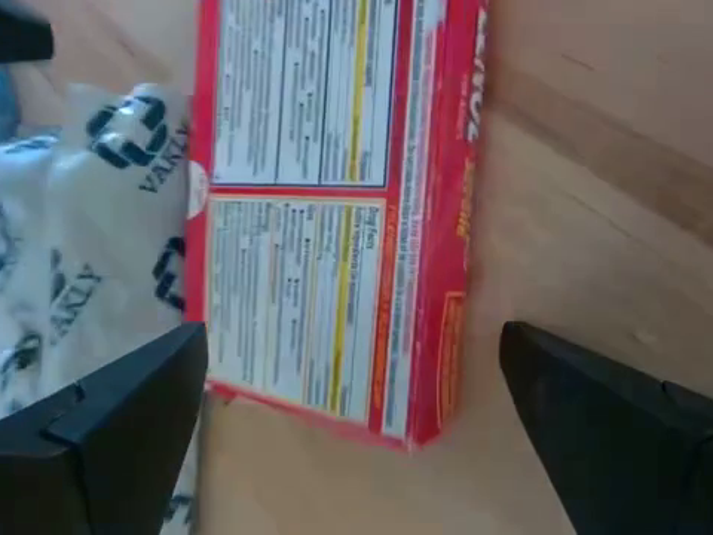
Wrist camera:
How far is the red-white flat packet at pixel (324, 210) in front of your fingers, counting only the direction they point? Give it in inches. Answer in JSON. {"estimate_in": 0.7}
